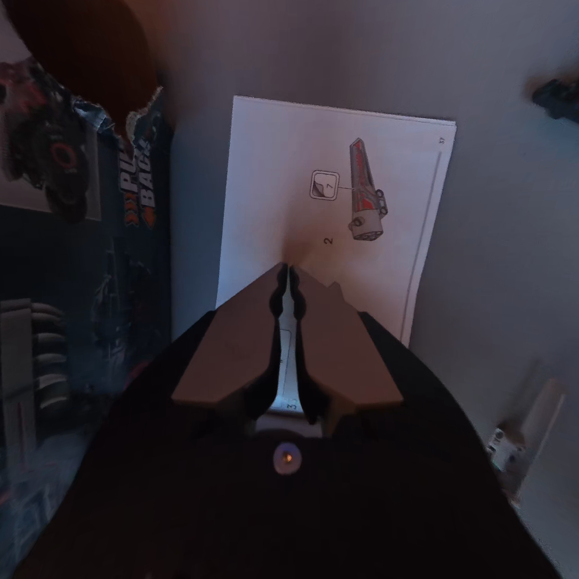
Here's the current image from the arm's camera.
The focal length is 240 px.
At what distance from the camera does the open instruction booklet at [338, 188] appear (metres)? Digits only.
0.146
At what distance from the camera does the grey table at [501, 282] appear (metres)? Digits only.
0.153
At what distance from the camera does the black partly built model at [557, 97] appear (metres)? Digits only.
0.123
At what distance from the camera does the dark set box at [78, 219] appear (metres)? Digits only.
0.086
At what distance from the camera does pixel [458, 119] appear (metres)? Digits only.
0.140
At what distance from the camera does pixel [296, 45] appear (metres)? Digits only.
0.136
